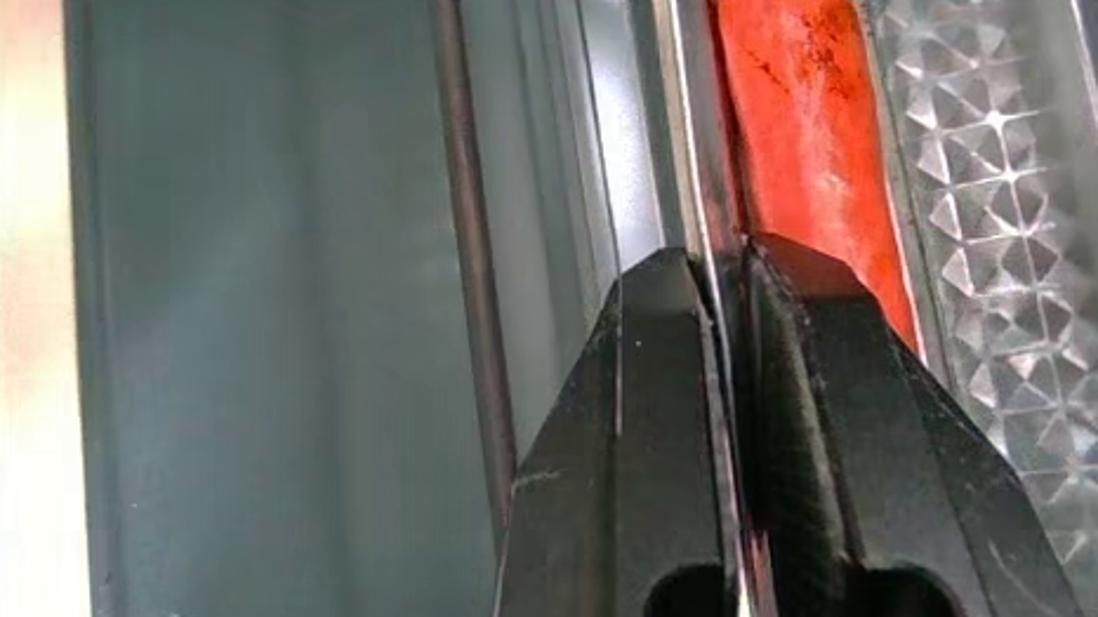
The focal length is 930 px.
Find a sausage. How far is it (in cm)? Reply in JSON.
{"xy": [807, 109], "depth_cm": 10.2}
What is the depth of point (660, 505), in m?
0.062
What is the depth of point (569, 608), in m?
0.058
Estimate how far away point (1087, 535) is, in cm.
27.2
